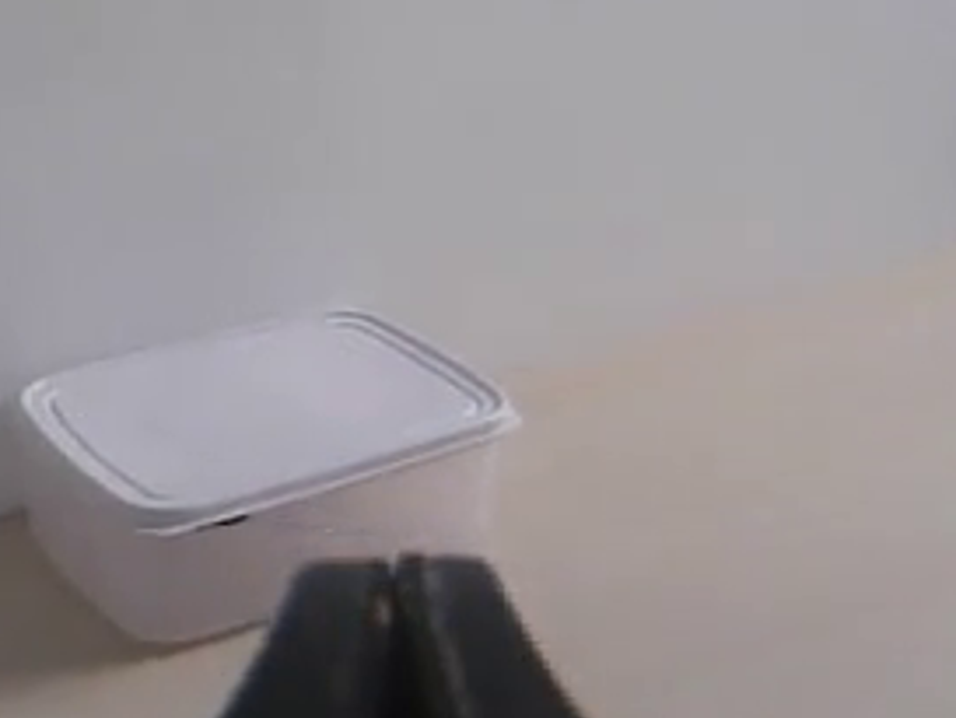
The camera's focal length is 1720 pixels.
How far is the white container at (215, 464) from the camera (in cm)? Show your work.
Real size ≈ 20.1 cm
Opposite edges: (37, 528), (512, 409)
Size in the image = √((512 - 37)² + (528 - 409)²) = 490 px
Distance = focal length × real size / size in the image = 1720 × 20.1 / 490 = 70.6 cm
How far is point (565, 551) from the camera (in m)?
0.730
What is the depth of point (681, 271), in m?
0.939
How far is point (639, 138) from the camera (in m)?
0.884
